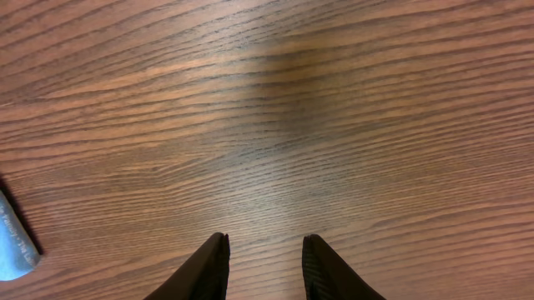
**Question:** How far does the blue fabric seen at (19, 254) sit to either side of the jaws? Use mm.
**Answer:** I'd say 224 millimetres to the left.

**Question:** To line the tool tip up with the blue fabric, do you move up or down in the image?
**Answer:** That's a move down.

**Question:** how far ahead of the gripper tips is the blue fabric along its axis
Use mm.
**Answer:** Roughly 109 millimetres.

